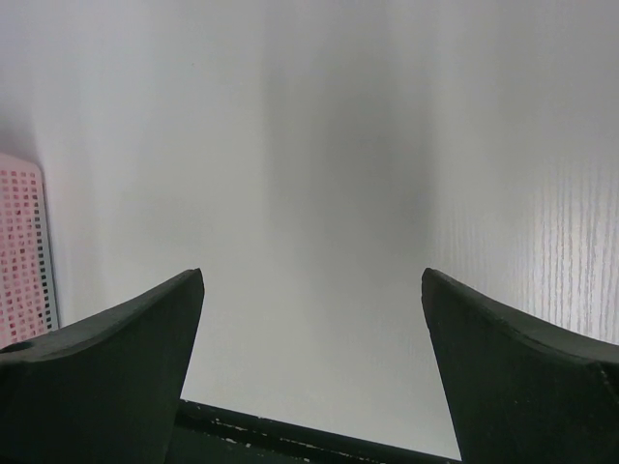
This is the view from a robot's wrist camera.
Q: As seen in the photo, which lies farther from the camera: point 565,299 or point 145,411?
A: point 565,299
Q: Quick sanity check: point 416,264 more than 50 centimetres out from the camera?
A: no
Q: Between point 604,359 and point 474,147, which is nearer the lens?
A: point 604,359
Q: Find the distance between point 330,326 and the camera. Use cm.
A: 39.2
Q: Could you work out the distance between point 604,359 and point 145,411, in cm?
A: 10.3
Q: How far away does point 235,165 sit from the point where this was shot, in cm?
A: 42.0
